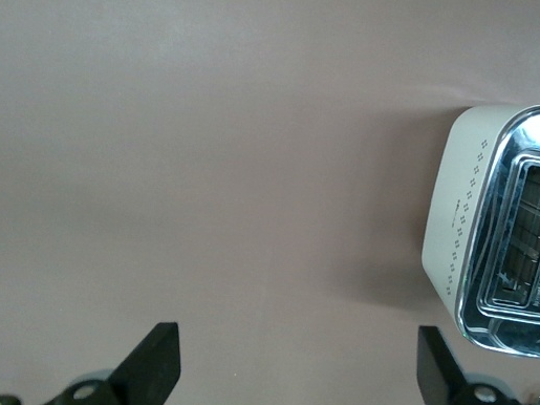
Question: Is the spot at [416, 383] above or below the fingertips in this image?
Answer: Below.

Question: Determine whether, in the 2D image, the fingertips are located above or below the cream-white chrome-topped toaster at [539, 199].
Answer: Below.

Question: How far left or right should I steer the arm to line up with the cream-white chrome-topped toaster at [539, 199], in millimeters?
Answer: Right: 222 mm.

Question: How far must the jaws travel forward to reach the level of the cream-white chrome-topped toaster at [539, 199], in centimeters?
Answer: 23.8 cm.

